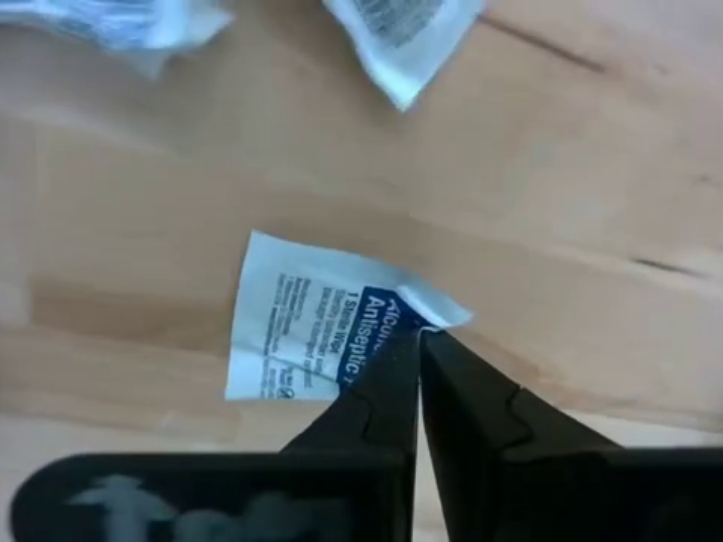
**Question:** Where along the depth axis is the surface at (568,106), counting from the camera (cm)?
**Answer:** 9.1 cm

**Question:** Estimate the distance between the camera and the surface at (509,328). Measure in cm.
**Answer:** 11.8 cm

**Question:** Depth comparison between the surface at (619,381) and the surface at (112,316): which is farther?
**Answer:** the surface at (619,381)

